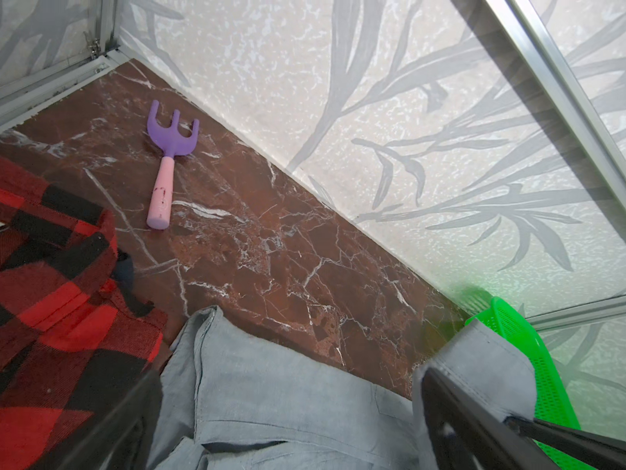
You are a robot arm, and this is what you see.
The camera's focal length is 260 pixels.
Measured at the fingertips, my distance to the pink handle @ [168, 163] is 355 millimetres.
